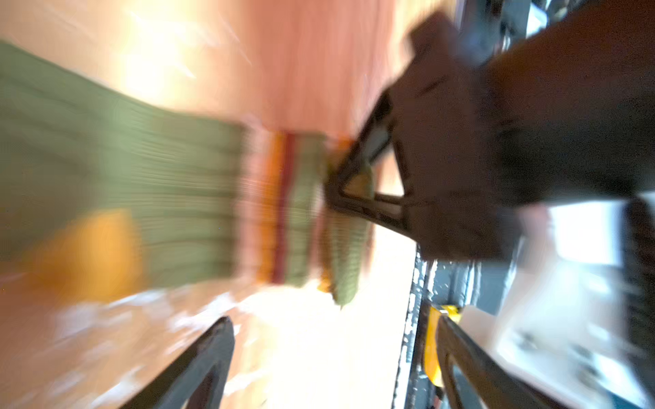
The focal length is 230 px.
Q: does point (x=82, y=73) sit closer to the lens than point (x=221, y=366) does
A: no
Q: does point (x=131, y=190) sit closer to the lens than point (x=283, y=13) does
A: yes
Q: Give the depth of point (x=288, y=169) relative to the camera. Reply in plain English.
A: The distance between the lens and point (x=288, y=169) is 0.153 meters.
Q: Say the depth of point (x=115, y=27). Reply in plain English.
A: Point (x=115, y=27) has a depth from the camera of 0.119 meters.
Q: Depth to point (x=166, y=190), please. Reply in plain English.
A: Point (x=166, y=190) is at a depth of 0.130 meters.
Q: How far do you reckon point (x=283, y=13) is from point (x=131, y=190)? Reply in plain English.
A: Point (x=283, y=13) and point (x=131, y=190) are 0.135 meters apart.
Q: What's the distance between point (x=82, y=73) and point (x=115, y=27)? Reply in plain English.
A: The vector from point (x=82, y=73) to point (x=115, y=27) has a length of 0.028 meters.
